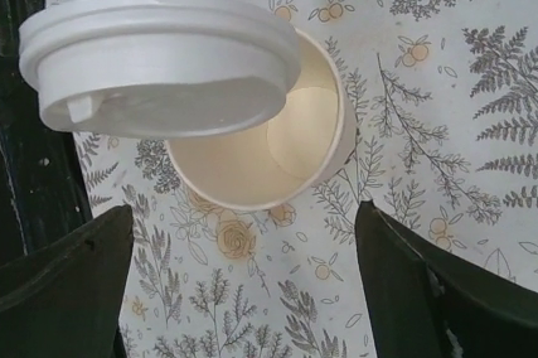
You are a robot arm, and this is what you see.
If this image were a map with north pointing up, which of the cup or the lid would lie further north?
The lid.

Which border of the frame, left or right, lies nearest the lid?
Left.

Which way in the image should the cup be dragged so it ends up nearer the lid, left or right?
Left.

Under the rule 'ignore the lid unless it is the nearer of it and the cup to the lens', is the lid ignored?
No.

